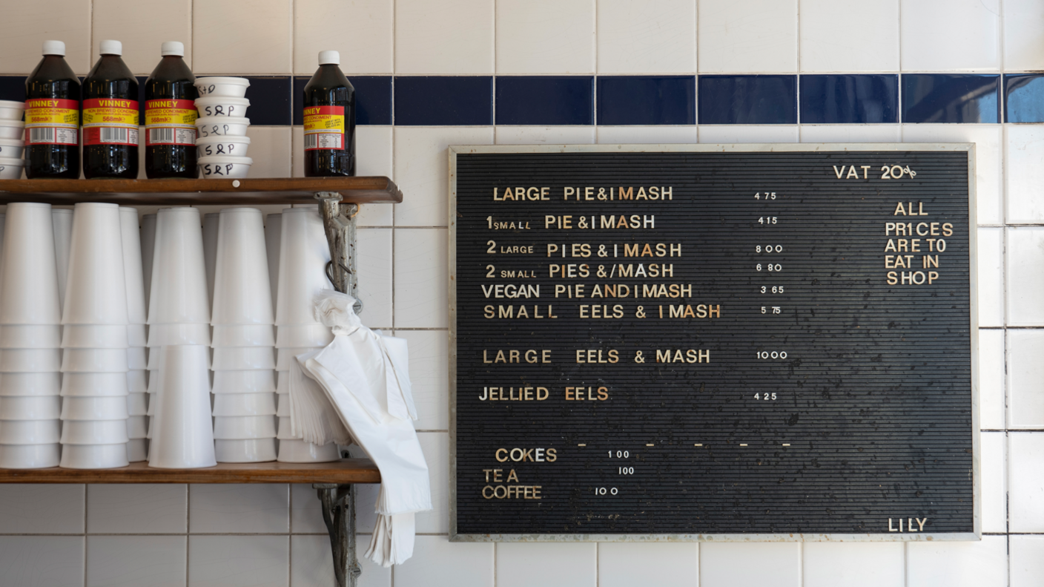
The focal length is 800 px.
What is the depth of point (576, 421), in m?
1.206
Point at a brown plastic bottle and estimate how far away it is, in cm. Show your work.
Pixel: (110, 117)
Edge pixels: (110, 41), (110, 176)
Size in the image = 176 − 41 = 135 px
Real size ≈ 18.4 cm
Depth = focal length × real size / size in the image = 800 × 18.4 / 135 = 109.0 cm
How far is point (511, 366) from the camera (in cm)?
120.9
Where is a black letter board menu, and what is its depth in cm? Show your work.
Pixel: (712, 340)
Edge pixels: (453, 340), (975, 340)
Size in the image = 975 − 453 = 522 px
Real size ≈ 78.9 cm
Depth = focal length × real size / size in the image = 800 × 78.9 / 522 = 120.9 cm
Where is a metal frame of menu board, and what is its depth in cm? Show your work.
Pixel: (700, 536)
Edge pixels: (449, 315), (975, 394)
Size in the image = √((975 − 449)² + (394 − 315)²) = 532 px
Real size ≈ 79.7 cm
Depth = focal length × real size / size in the image = 800 × 79.7 / 532 = 119.8 cm
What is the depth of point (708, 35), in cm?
123.5
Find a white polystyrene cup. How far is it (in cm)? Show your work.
Pixel: (183, 410)
Edge pixels: (181, 467), (184, 345)
Size in the image = √((184 − 181)² + (467 − 345)²) = 122 px
Real size ≈ 16.1 cm
Depth = focal length × real size / size in the image = 800 × 16.1 / 122 = 105.6 cm
